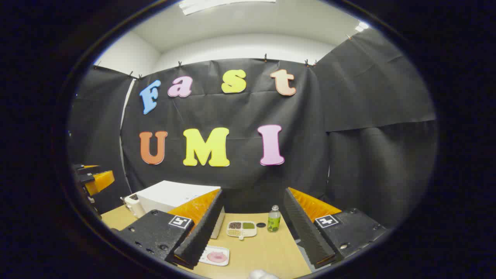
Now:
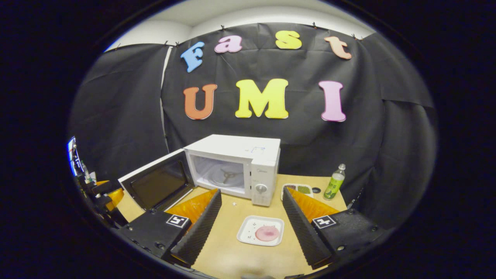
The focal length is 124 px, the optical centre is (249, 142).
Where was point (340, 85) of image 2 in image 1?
[279, 128]
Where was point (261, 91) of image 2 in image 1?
[204, 141]
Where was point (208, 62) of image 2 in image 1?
[161, 105]
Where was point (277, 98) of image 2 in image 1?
[219, 148]
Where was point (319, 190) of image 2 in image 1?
[264, 225]
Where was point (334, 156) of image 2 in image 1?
[278, 194]
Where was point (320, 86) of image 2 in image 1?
[259, 132]
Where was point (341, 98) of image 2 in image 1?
[279, 141]
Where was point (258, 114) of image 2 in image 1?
[202, 163]
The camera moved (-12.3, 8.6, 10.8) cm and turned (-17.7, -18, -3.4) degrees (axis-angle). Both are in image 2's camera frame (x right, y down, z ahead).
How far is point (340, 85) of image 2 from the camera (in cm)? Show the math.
In image 1: (279, 128)
Lens distortion: too large to triangulate
Estimated depth ≈ 57.4 cm
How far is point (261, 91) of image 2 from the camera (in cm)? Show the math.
In image 1: (204, 141)
Lens distortion: too large to triangulate
Estimated depth ≈ 77.2 cm
